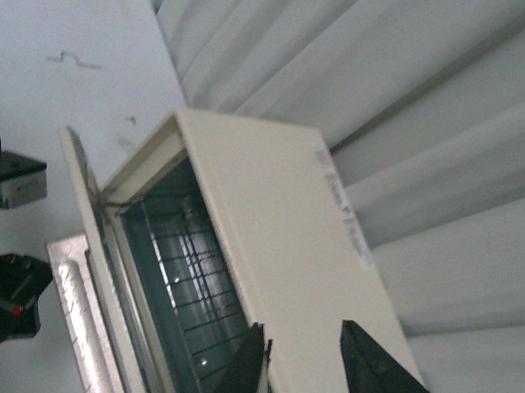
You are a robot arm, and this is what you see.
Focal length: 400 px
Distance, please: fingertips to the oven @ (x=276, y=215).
About 0.245 metres from the oven @ (x=276, y=215).
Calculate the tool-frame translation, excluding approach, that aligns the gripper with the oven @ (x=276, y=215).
Move 0.009 metres right and 0.082 metres down.
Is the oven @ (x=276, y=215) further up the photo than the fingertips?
Yes.
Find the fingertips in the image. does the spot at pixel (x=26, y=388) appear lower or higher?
In the image, the spot at pixel (x=26, y=388) appears lower than the fingertips.
